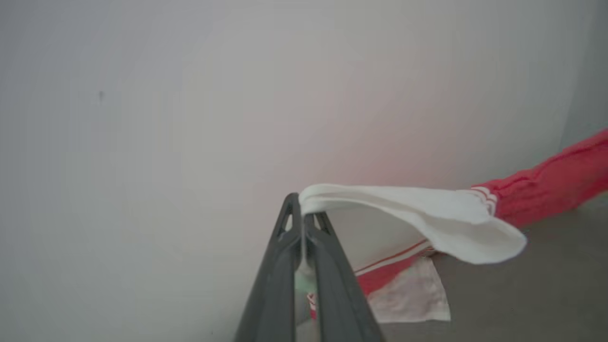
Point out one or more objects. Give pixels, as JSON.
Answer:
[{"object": "pale wall", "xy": [142, 119]}, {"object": "garment", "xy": [427, 213]}]

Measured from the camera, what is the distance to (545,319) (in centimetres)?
22.9

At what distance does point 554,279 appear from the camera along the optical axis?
10.10 inches

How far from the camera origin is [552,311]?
0.762ft

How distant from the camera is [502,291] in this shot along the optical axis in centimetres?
27.0
